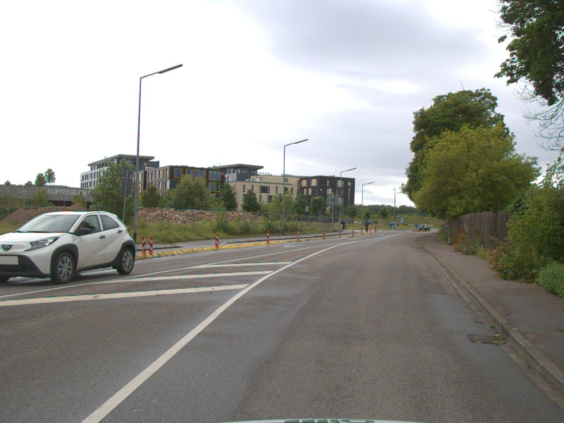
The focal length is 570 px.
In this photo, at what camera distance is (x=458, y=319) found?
9308 millimetres

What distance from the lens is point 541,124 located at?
85.2ft

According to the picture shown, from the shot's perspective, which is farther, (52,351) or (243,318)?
(243,318)

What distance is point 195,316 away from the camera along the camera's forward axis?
28.2 ft

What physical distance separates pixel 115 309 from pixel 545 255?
1108cm

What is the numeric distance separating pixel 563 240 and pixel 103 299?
11.5m

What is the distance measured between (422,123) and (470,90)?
1490 centimetres

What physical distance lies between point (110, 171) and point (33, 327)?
1391 inches

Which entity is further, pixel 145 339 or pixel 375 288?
pixel 375 288

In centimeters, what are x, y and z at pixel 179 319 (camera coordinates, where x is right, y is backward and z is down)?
(-149, -832, 150)

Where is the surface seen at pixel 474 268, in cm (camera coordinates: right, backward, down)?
(618, -1813, 175)

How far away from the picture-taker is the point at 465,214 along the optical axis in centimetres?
3690

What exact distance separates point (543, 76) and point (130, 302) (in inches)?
865

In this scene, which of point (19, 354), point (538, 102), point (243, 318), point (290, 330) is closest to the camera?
point (19, 354)

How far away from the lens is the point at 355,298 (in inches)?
442

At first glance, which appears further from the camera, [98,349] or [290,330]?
[290,330]

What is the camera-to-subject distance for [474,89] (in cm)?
6079

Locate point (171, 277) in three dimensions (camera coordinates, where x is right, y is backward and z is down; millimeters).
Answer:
(-2623, -13654, 1490)

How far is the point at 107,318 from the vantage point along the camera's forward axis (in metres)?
8.08

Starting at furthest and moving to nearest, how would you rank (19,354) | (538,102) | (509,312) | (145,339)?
(538,102), (509,312), (145,339), (19,354)

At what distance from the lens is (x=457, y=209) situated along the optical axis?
125ft

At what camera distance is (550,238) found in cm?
1452

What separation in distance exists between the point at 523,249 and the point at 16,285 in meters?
11.6
